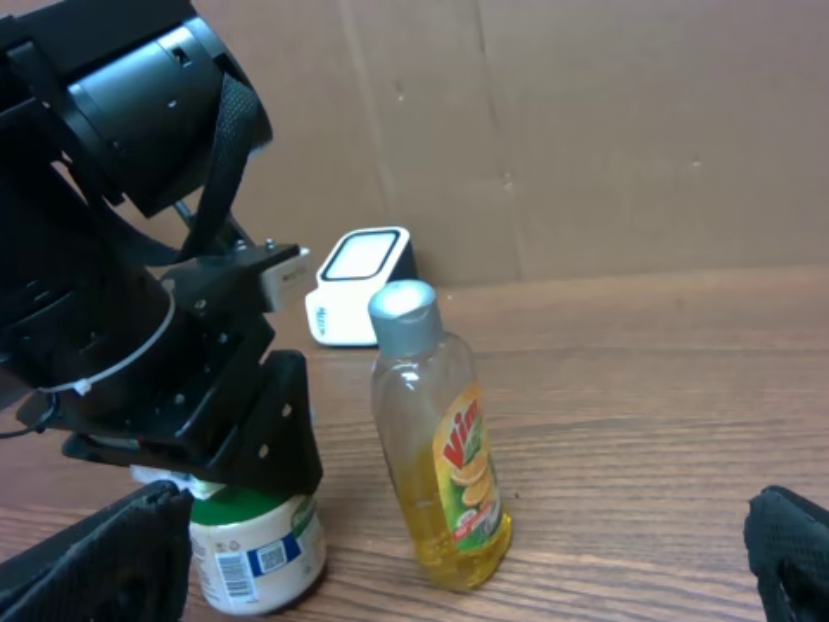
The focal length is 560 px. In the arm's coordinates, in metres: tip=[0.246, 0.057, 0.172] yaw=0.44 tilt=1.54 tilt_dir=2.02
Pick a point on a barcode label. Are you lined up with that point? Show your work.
Barcode label: at (234, 576)
Going straight down, the gripper lands: below the image
Offset right in the image ≈ -0.149 m
Offset up in the image ≈ 0.115 m
Image right, in the arm's axes = (cos(yaw), sin(yaw)) = (cos(0.44), sin(0.44)) = (0.905, 0.426)
Image up, in the arm's axes = (-sin(yaw), cos(yaw)) = (-0.426, 0.905)
Move = offset right · image right + offset up · image up = -0.149 · (0.905, 0.426) + 0.115 · (-0.426, 0.905) = (-0.184, 0.041) m
New position = tip + move = (0.246, 0.057) + (-0.184, 0.041) = (0.062, 0.098) m
Distance to move = √((-0.184)² + 0.041²) = 0.189 m
Lined up (within 0.02 m)? 0.189 ≥ 0.02, so no
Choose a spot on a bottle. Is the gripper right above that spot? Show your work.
Bottle: at (437, 451)
Going straight down, the gripper lands: below the image
Offset right in the image ≈ -0.039 m
Offset up in the image ≈ 0.135 m
Image right, in the arm's axes = (cos(yaw), sin(yaw)) = (cos(0.44), sin(0.44)) = (0.905, 0.426)
Image up, in the arm's axes = (-sin(yaw), cos(yaw)) = (-0.426, 0.905)
Move = offset right · image right + offset up · image up = -0.039 · (0.905, 0.426) + 0.135 · (-0.426, 0.905) = (-0.093, 0.106) m
New position = tip + move = (0.246, 0.057) + (-0.093, 0.106) = (0.153, 0.163) m
Distance to move = √((-0.093)² + 0.106²) = 0.141 m
Lined up (within 0.02 m)? 0.141 ≥ 0.02, so no
